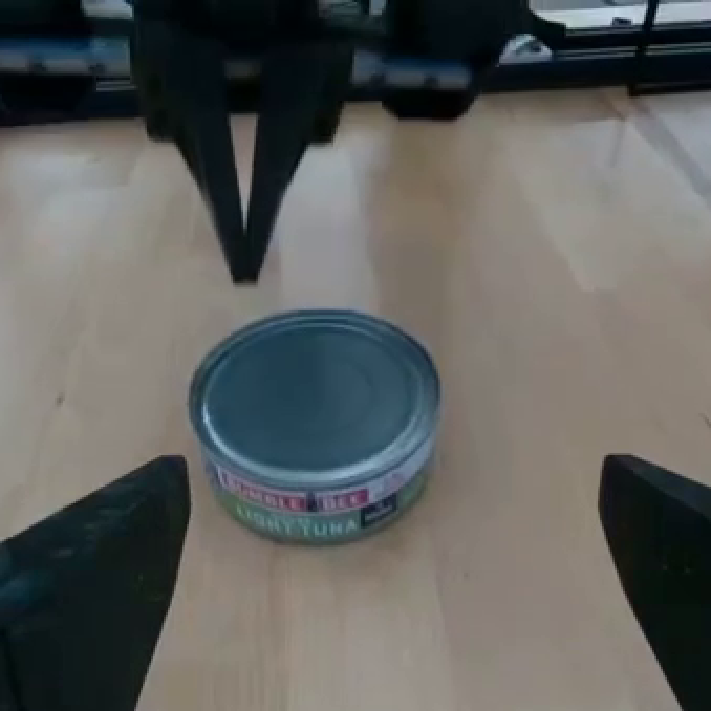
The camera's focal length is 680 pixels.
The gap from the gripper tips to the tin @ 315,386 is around 12.6 centimeters.
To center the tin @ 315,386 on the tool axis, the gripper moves 1.6 centimeters left and 2.9 centimeters down.
